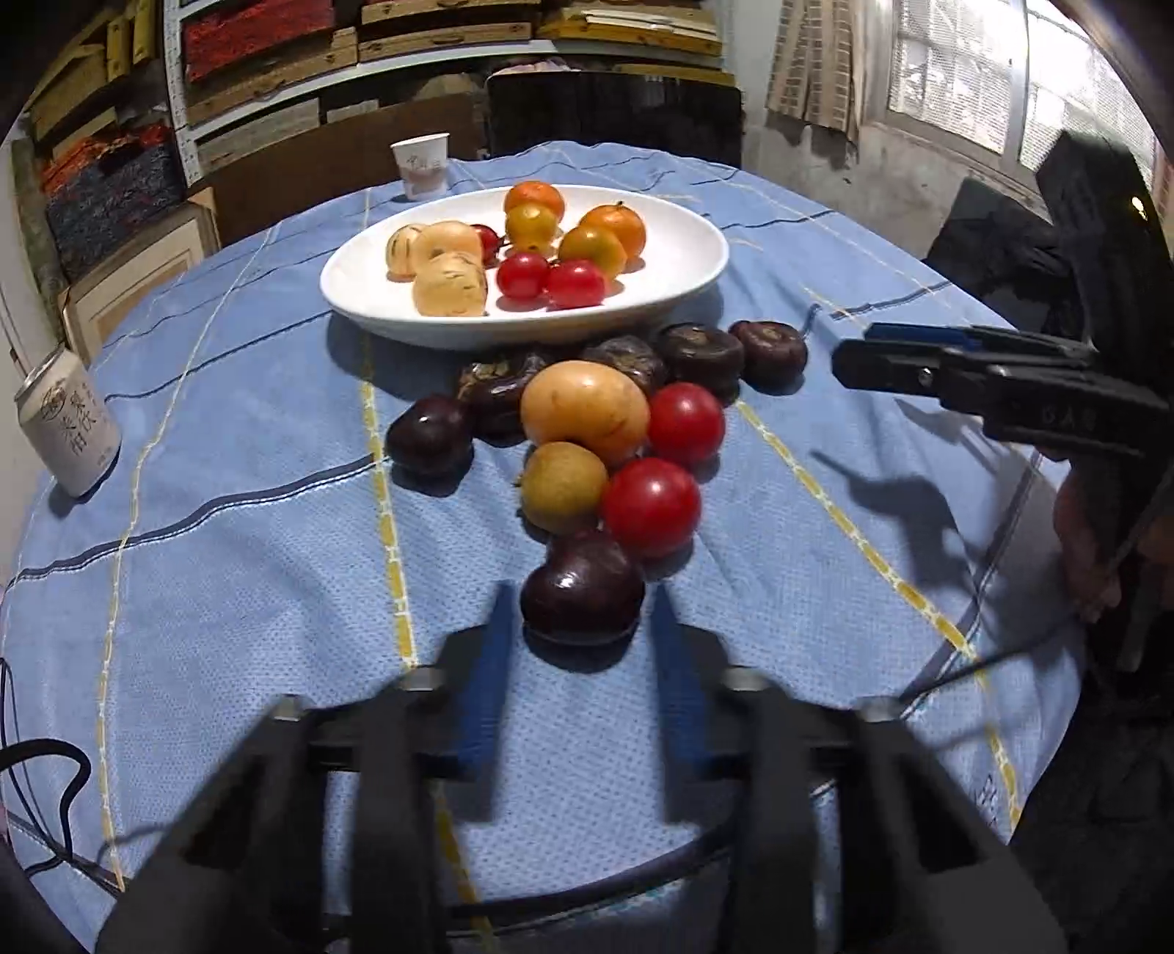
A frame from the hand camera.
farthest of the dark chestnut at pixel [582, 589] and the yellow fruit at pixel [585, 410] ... yellow fruit
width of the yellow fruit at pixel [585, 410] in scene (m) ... 0.03
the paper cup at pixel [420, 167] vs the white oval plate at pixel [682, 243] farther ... paper cup
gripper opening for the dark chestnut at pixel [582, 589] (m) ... 0.03
